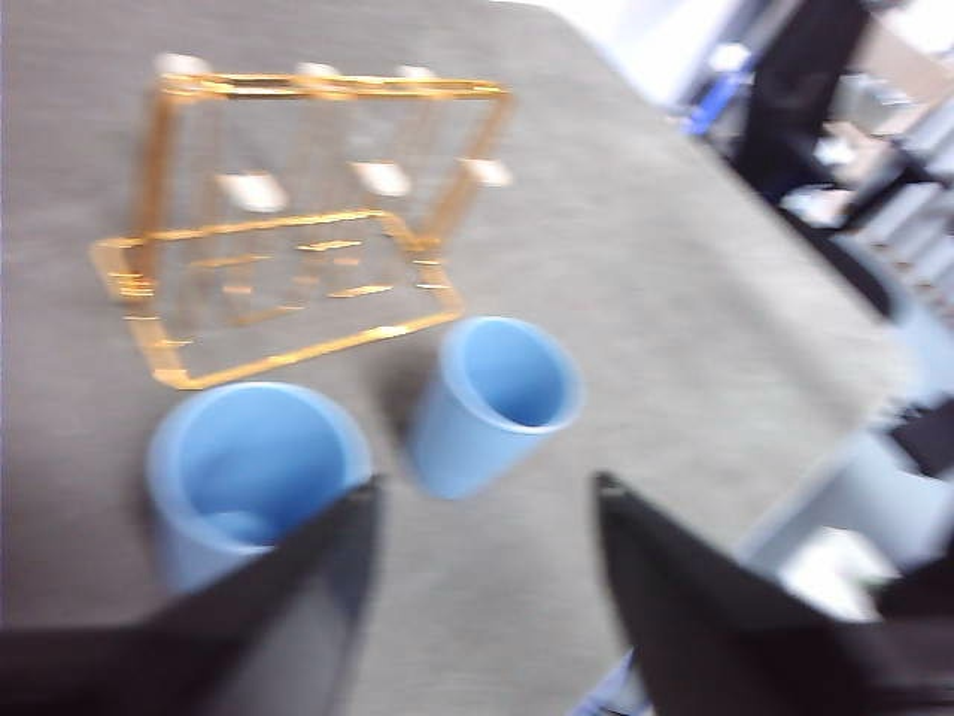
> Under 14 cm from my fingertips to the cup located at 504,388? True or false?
False.
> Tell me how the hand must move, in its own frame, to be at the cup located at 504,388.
Right 1.1 cm, down 10.2 cm, forward 29.5 cm.
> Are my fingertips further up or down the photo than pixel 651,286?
Down.
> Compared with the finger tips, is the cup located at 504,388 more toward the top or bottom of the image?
Top.
